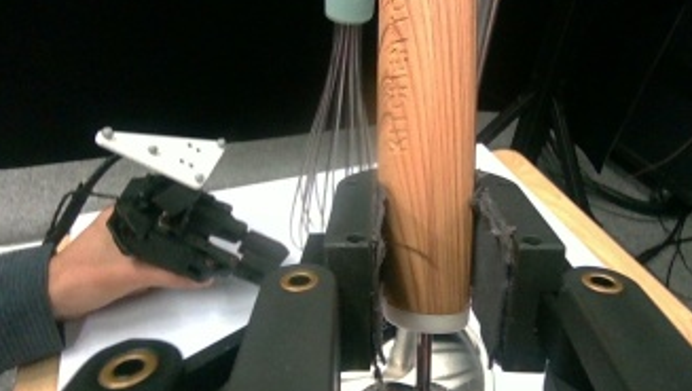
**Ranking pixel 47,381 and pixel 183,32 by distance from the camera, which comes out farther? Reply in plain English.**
Of pixel 47,381 and pixel 183,32, the camera is farther from pixel 183,32.

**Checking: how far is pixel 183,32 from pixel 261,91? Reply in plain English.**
Pixel 183,32 and pixel 261,91 are 270 millimeters apart.

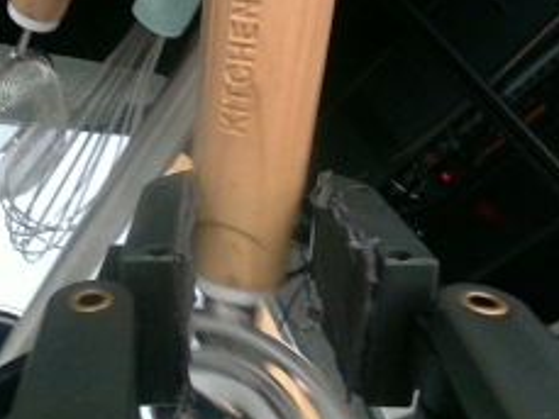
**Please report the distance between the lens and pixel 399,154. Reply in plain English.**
The estimated depth of pixel 399,154 from the camera is 1529 millimeters.

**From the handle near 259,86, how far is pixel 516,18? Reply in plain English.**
Between the handle near 259,86 and pixel 516,18, the distance is 1447 millimeters.

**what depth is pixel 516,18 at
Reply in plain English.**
Pixel 516,18 has a depth from the camera of 1351 millimeters.

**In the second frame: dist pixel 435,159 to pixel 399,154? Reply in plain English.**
The straight-line distance between pixel 435,159 and pixel 399,154 is 518 millimeters.

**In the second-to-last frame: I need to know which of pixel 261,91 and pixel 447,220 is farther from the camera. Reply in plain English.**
Of the two, pixel 261,91 and pixel 447,220, the farther is pixel 261,91.

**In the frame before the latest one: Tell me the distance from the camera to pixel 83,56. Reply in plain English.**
The camera sees pixel 83,56 at a depth of 1128 millimeters.

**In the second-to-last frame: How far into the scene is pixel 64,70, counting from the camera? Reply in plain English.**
Along the camera's viewing axis, pixel 64,70 is 1137 millimeters out.

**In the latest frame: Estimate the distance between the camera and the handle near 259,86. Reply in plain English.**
The estimated depth of the handle near 259,86 from the camera is 93 millimeters.

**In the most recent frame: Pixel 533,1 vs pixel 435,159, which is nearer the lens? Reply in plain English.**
Of pixel 533,1 and pixel 435,159, the camera is closer to pixel 533,1.

